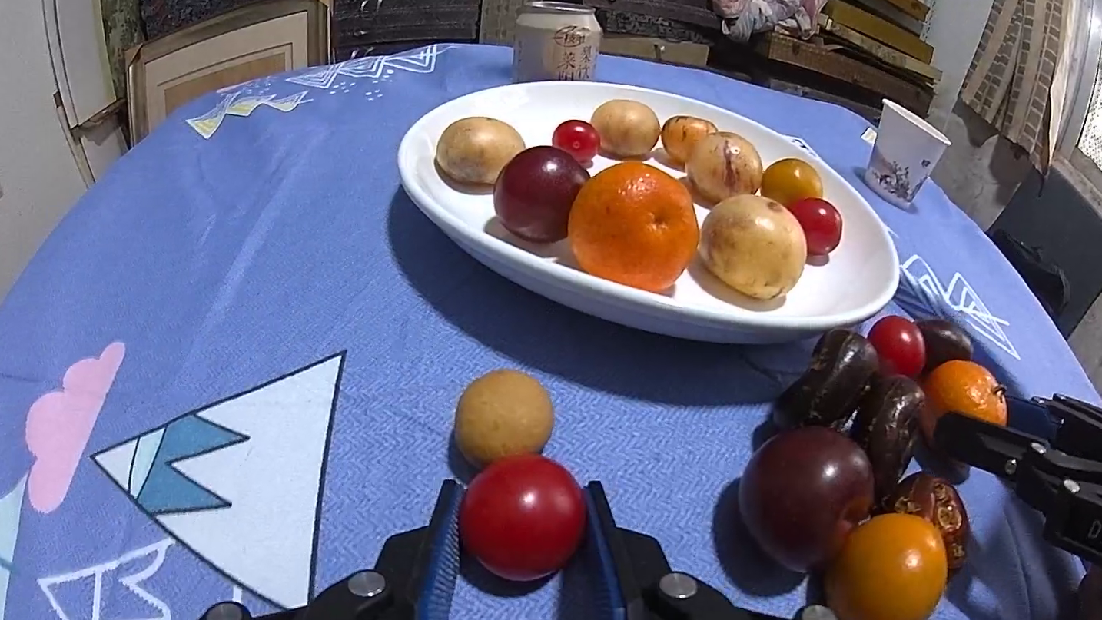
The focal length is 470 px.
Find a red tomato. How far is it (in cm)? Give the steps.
Position in the image: (520, 511)
Endpoints: (484, 565), (562, 468)
Span in the image = √((562 - 484)² + (565 - 468)²) = 124 px
Real span ≈ 2.9 cm
Depth = focal length × real span / span in the image = 470 × 2.9 / 124 = 11.0 cm
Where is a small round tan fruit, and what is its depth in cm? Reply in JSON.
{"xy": [751, 243], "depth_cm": 15.5}
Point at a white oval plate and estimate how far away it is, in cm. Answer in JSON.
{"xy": [854, 285], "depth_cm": 17.8}
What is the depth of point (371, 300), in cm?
17.9
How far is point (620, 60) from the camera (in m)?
0.444
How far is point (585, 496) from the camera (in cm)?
11.4
